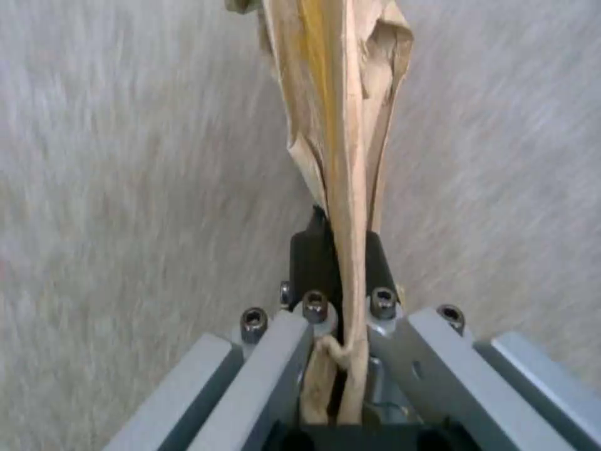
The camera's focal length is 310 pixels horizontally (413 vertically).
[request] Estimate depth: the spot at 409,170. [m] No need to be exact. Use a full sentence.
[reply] The spot at 409,170 has a depth from the camera of 0.20 m.
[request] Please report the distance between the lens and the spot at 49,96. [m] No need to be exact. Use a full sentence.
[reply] The camera sees the spot at 49,96 at a depth of 0.18 m.
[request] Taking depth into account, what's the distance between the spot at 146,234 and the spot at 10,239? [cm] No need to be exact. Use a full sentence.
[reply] As the crow flies, the spot at 146,234 to the spot at 10,239 is 7 cm.
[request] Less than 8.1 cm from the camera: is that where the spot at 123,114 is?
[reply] Nope.
